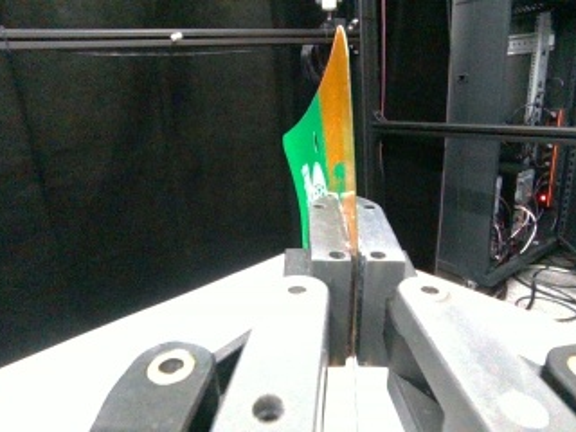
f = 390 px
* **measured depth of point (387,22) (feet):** 4.4
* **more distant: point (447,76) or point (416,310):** point (447,76)
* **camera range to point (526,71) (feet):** 5.6
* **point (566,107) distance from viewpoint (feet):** 5.3
